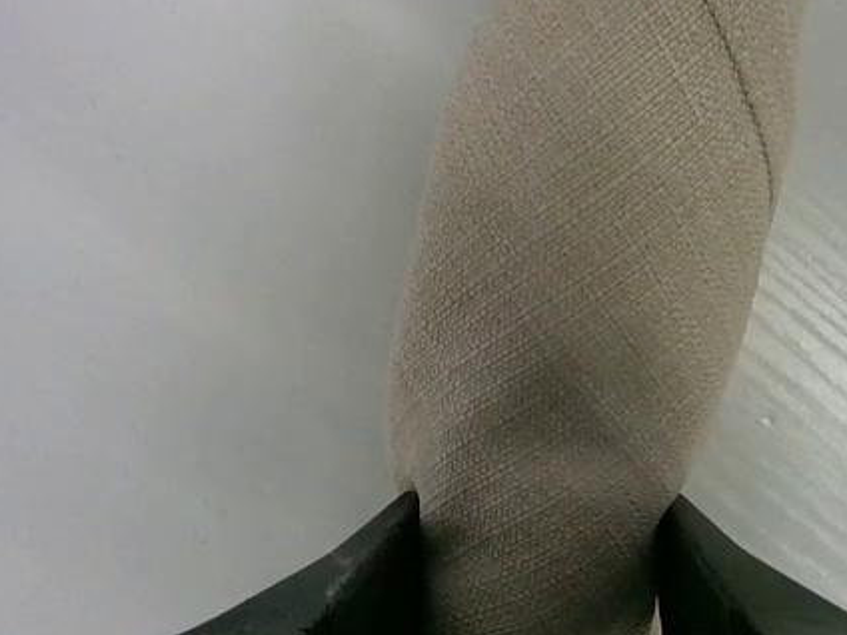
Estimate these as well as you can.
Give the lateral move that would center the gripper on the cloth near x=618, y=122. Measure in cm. 1.3 centimetres right.
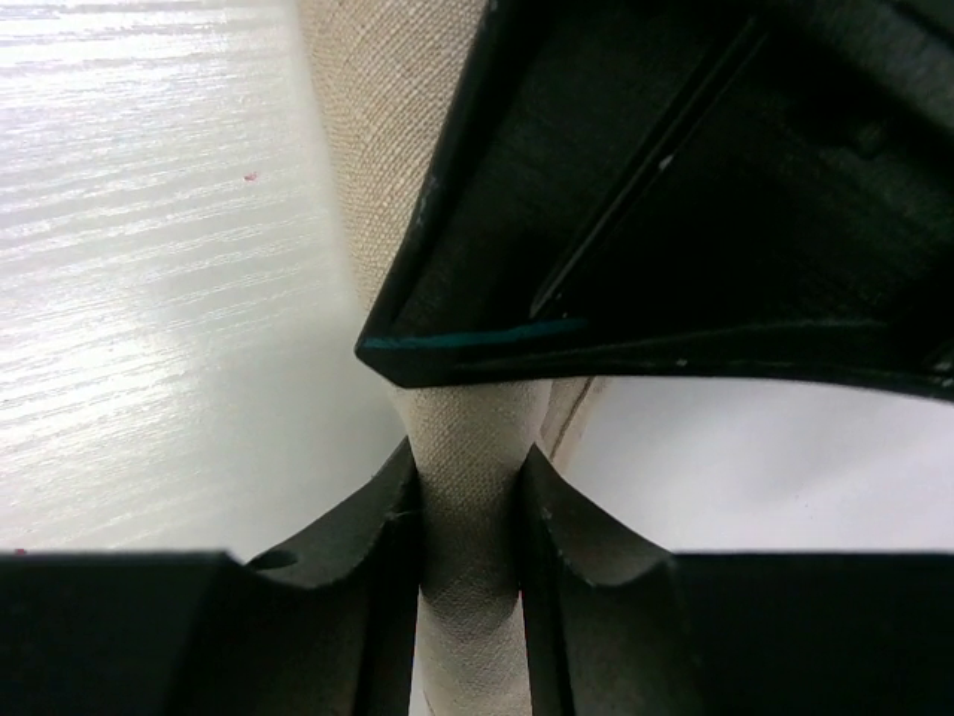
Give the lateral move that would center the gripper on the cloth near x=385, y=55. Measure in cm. 1.3 centimetres left.
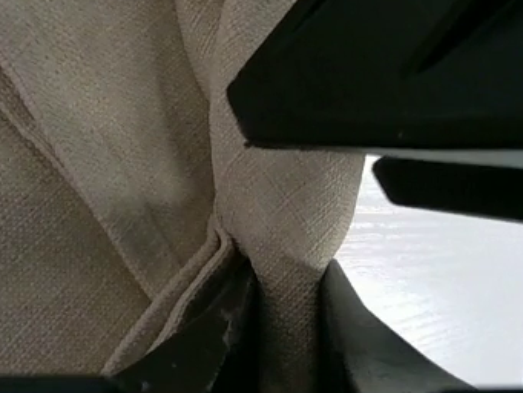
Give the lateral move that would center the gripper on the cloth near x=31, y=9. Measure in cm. 4.6 centimetres left.
